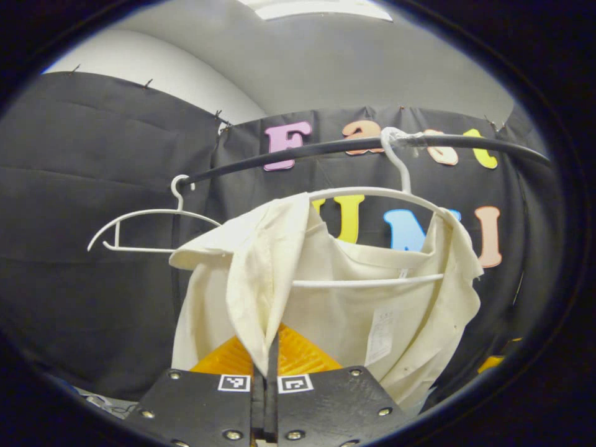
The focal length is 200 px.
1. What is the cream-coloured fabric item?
A garment, likely a shirt
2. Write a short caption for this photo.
A robotic gripper holds a cream garment near a white hanger on a dark rail.
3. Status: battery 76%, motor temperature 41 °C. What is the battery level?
The battery level is 76%.
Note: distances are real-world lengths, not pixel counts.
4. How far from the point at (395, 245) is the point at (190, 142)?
1297 mm.
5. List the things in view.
A cream garment, two white hangers, a dark rail, colourful letters on black cloth, and a gripper with yellow-orange fingers and two printed markers.
